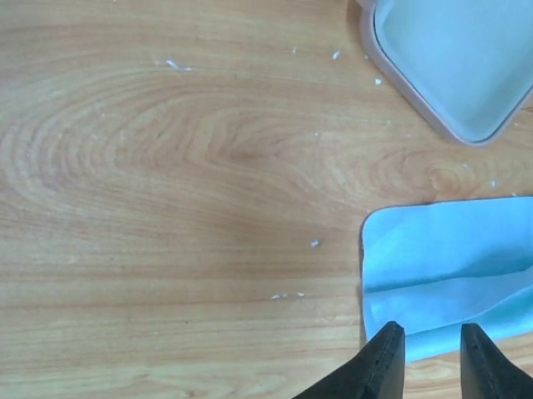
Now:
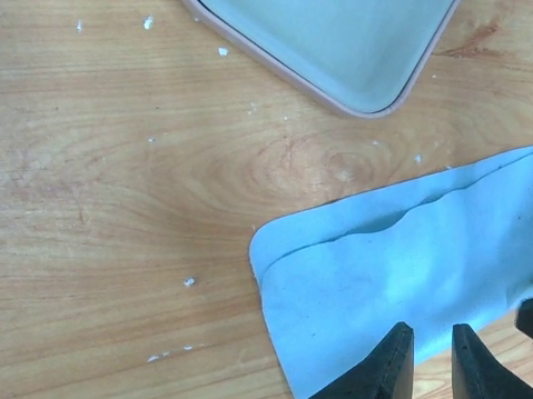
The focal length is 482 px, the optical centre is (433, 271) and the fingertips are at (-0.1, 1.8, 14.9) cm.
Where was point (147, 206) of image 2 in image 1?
[301, 180]
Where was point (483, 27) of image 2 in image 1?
out of view
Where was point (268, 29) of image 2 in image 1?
[414, 71]
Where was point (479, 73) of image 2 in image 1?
out of view
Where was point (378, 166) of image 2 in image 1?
[464, 183]
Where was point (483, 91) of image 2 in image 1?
out of view
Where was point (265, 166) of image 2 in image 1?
[386, 167]
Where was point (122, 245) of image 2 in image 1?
[278, 205]
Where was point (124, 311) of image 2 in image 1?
[265, 255]
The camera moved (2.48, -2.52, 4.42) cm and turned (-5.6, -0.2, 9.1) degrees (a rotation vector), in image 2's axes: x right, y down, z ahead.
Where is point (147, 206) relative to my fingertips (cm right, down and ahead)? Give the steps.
Match in image 1: (301, 180)
Lens distortion: small
With the camera's turn undone = (301, 180) rotated by (5.6, 0.2, -9.1) degrees = (283, 153)
Shift in x = 283 - 147 = 136 px
Pixels from centre = 283 - 433 = -150 px
Depth = (focal length * move right - pixels from centre * move ahead) / shift = (482 * 2.48 - (-150) * 4.42) / 136 = (1195.36 - (-663)) / 136 = 1858.36 / 136 = 13.7 cm
Right of the camera = (x - centre x) * depth / focal length = (147 - 433) * 13.7 / 482 = -8.1 cm
Down from the camera = (y - centre y) * depth / focal length = (206 - 271) * 13.7 / 482 = -1.8 cm
From the fingertips = (right, down, depth) - fingertips = (-8.1, -1.8, 13.7) - (-0.1, 1.8, 14.9) = (-8.0, -3.6, -1.2) cm
Between the fingers? no
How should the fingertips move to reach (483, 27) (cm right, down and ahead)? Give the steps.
Match in image 1: out of view, so can't triangulate
Depth by eye ≈ 16.7 cm
Right of the camera = (x - centre x) * depth / focal length = (483 - 433) * 16.7 / 482 = 1.7 cm
Down from the camera = (y - centre y) * depth / focal length = (27 - 271) * 16.7 / 482 = -8.5 cm
From the fingertips = (right, down, depth) - fingertips = (1.7, -8.5, 16.7) - (-0.1, 1.8, 14.9) = (1.8, -10.3, 1.8) cm
Between the fingers? no
